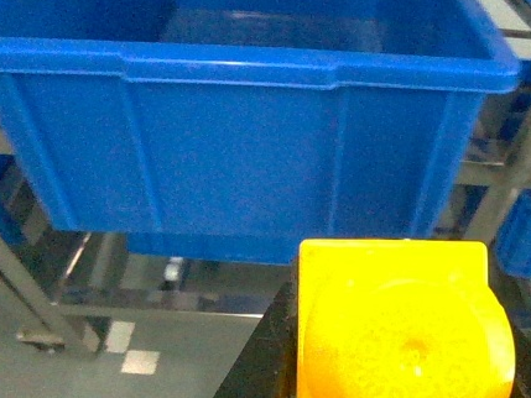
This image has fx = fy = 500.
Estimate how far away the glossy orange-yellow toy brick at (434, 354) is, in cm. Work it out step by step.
Actual size ≈ 3.0 cm
Endpoints: (297, 354), (514, 354)
Size in the image = 514 - 297 = 217 px
Depth = focal length · actual size / size in the image = 500 · 3.0 / 217 = 6.9 cm
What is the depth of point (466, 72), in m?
0.296
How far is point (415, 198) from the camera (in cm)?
37.7
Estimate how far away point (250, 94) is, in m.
0.304
